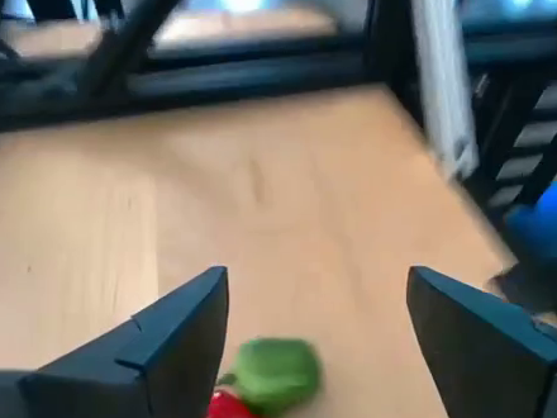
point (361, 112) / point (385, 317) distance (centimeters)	17
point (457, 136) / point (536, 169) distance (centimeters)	23
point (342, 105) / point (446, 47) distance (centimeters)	8
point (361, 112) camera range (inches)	12
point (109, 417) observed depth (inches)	2
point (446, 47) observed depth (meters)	0.26
